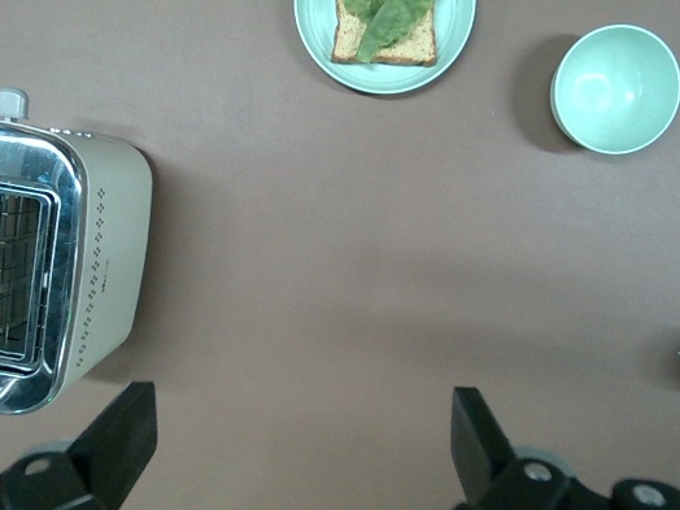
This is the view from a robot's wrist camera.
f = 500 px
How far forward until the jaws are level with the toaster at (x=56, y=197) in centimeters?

About 25.7 cm.

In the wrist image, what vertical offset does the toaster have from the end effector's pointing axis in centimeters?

6.1 cm up.

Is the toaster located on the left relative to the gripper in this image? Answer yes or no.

Yes

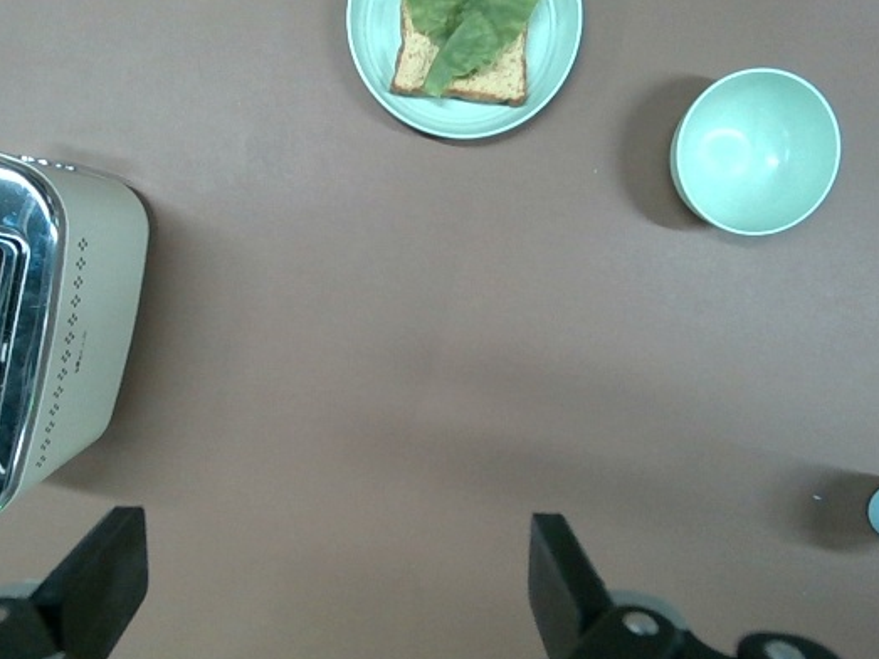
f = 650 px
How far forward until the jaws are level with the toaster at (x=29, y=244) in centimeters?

About 25.8 cm.

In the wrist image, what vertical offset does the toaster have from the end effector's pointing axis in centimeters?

7.6 cm up.

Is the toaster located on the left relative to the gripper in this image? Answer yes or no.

Yes

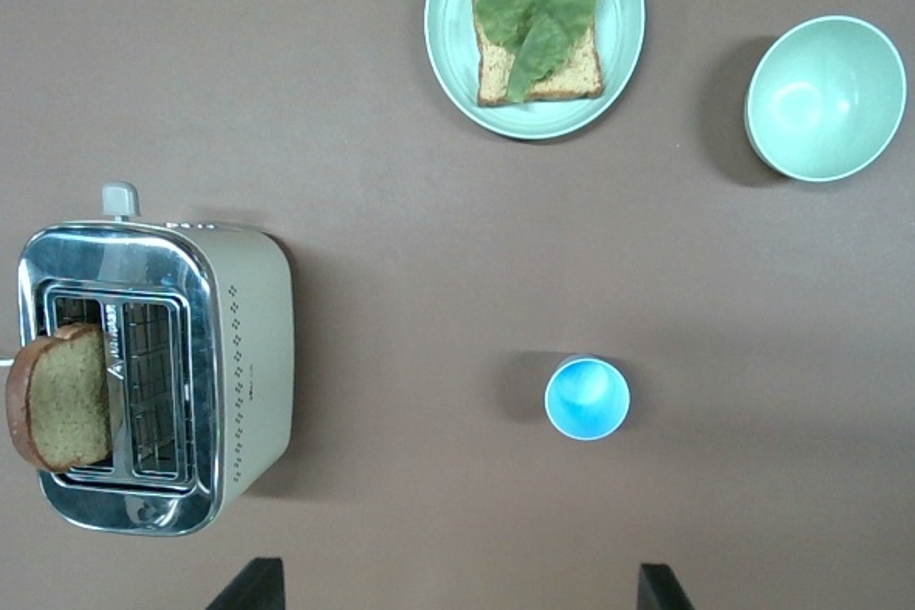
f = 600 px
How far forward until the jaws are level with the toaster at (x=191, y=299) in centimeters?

About 29.3 cm.

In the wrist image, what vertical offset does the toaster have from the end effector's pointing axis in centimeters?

8.9 cm up.

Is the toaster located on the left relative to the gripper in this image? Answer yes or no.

Yes

